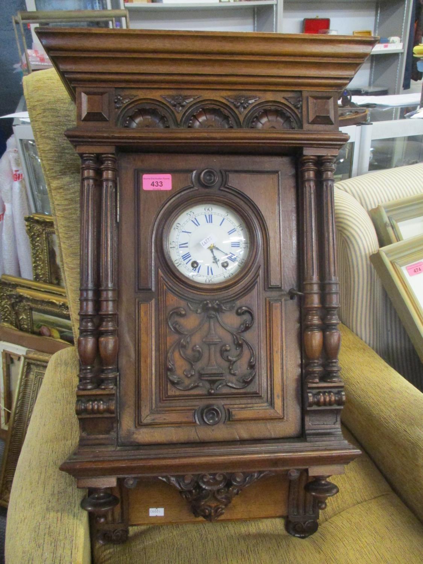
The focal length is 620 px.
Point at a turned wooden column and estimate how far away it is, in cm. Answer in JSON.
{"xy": [109, 274], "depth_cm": 99.8}
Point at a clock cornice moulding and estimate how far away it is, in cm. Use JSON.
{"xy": [205, 58], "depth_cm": 96.7}
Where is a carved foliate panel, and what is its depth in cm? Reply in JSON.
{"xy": [209, 322], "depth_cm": 103.8}
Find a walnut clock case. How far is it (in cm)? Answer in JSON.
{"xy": [206, 269], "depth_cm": 103.8}
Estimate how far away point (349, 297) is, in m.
1.369
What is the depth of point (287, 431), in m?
1.037
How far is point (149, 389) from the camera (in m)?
1.023
